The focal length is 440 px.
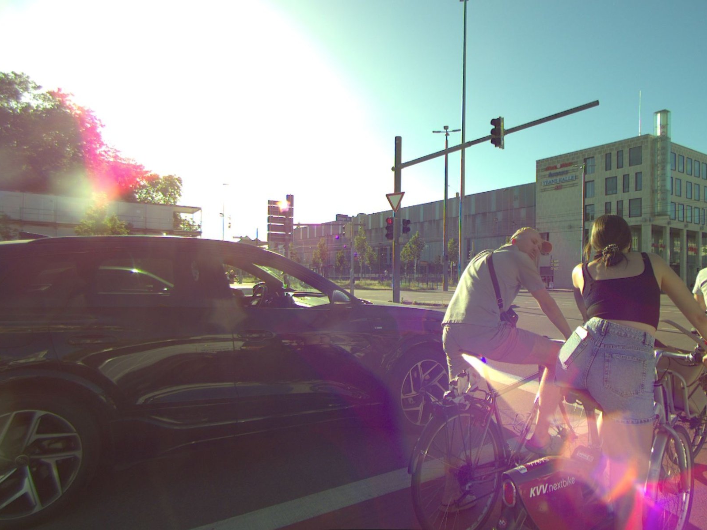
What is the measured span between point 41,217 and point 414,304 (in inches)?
1827

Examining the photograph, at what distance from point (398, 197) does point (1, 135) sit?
48.6 metres

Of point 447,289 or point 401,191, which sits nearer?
point 447,289

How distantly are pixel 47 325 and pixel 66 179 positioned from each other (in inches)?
2467

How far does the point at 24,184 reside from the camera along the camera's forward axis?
46420 millimetres

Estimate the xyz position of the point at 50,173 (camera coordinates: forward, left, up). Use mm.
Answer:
(47167, 31485, 9170)

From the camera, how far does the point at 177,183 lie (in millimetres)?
65731

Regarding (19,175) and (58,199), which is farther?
(19,175)

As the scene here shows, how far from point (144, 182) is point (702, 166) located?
297 ft

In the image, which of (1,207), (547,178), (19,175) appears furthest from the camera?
(547,178)

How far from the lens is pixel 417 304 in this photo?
4663 millimetres

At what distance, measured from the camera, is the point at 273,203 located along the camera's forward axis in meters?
33.2

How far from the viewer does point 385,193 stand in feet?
54.0

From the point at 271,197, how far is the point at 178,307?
30883 millimetres

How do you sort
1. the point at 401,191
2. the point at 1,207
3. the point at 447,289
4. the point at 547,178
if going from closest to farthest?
the point at 447,289
the point at 401,191
the point at 1,207
the point at 547,178

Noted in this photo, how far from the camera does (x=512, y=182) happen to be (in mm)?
76615

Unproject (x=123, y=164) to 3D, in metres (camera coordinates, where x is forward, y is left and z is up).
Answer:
(64.65, 32.95, 13.84)

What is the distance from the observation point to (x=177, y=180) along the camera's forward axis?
68350 millimetres

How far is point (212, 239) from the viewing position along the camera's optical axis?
3.82 m

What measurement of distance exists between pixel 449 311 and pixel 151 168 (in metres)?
75.8

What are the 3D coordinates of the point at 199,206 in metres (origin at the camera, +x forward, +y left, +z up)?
(48.64, 16.70, 6.17)

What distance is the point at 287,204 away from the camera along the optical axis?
1325 inches

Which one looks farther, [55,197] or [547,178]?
[547,178]
